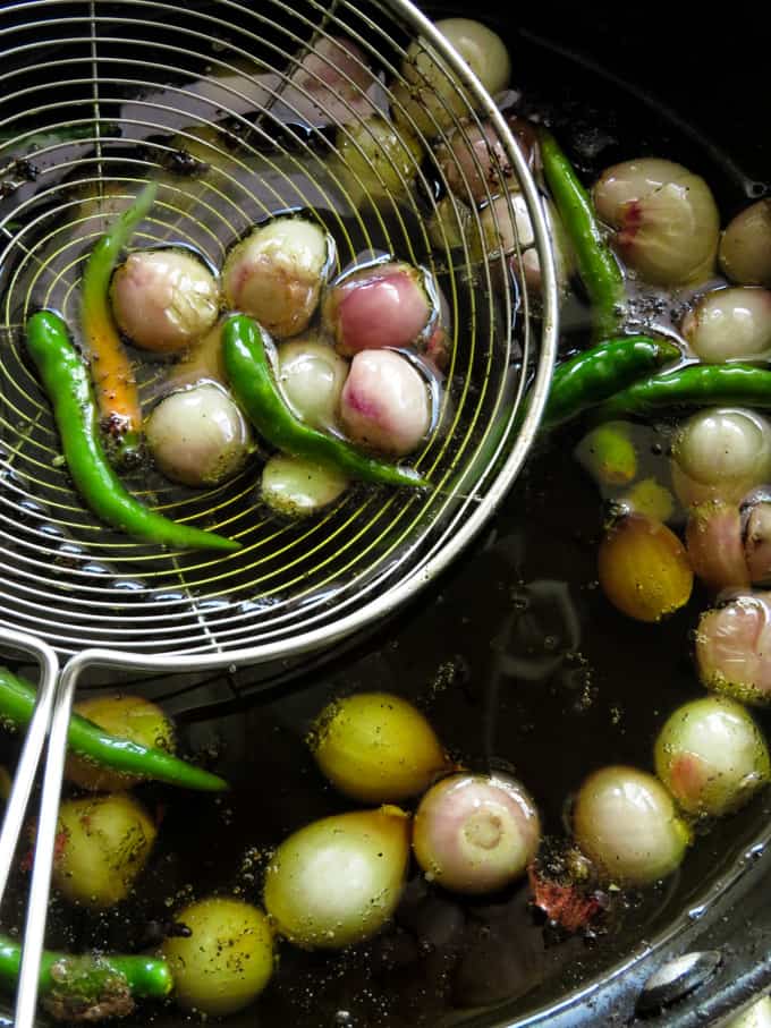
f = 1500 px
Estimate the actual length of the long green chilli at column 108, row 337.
5.4 cm
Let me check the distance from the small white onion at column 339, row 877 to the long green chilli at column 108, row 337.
11.7 cm
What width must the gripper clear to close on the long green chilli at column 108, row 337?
0.7 cm
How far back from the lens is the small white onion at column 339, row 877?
28.0 cm
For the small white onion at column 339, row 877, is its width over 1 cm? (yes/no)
yes
